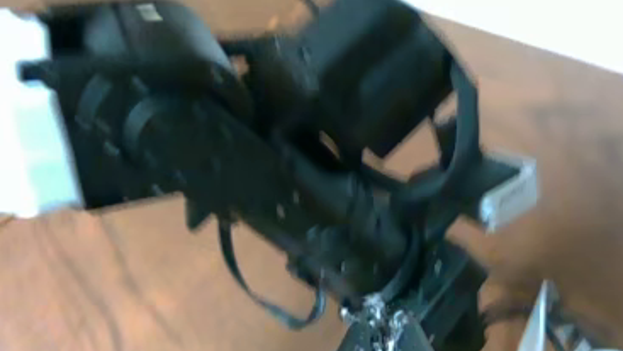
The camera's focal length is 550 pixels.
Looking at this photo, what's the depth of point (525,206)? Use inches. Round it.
roughly 12 in

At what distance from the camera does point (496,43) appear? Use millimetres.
roughly 686 mm

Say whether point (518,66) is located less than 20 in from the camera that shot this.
no

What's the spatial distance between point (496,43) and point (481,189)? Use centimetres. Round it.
roughly 45 cm

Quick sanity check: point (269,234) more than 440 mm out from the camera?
no

